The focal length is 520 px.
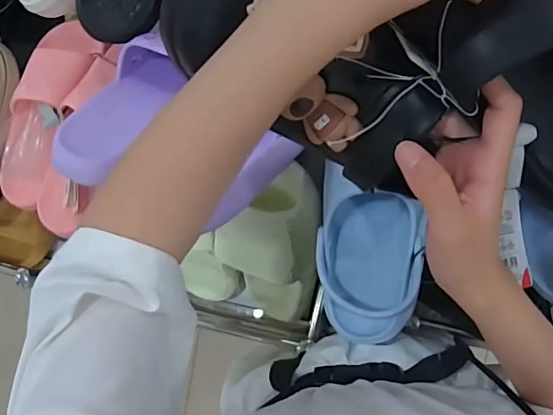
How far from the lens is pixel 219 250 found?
0.552 meters

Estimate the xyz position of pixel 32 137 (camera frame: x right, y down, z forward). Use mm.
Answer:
(-295, -92, 581)

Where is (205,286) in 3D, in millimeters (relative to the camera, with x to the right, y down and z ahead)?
(-92, 102, 662)

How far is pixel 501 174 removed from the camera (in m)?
0.254

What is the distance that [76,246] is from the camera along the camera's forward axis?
27.1 centimetres

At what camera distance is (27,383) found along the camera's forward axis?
8.39 inches

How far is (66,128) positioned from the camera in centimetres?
45.4

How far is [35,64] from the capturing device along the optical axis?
56.9 cm

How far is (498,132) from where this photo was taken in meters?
0.244

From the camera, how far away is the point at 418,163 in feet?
0.795

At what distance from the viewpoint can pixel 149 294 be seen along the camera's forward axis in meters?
0.264
